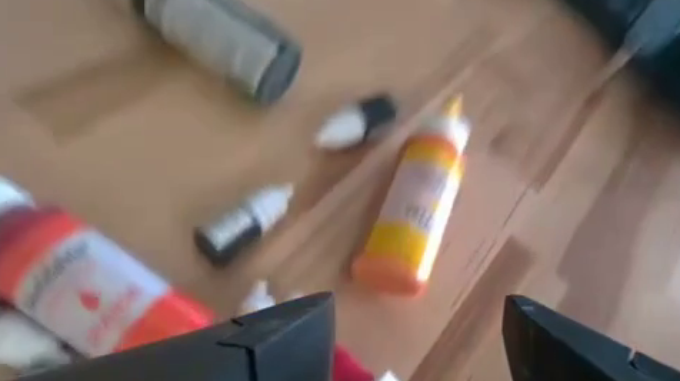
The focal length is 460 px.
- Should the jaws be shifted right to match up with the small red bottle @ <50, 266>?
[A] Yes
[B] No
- B
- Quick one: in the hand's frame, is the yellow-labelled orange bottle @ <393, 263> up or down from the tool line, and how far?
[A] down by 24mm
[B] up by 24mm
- A
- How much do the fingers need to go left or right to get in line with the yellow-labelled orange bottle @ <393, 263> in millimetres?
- left by 6mm
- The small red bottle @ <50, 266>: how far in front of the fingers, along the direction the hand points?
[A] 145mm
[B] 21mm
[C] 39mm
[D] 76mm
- C
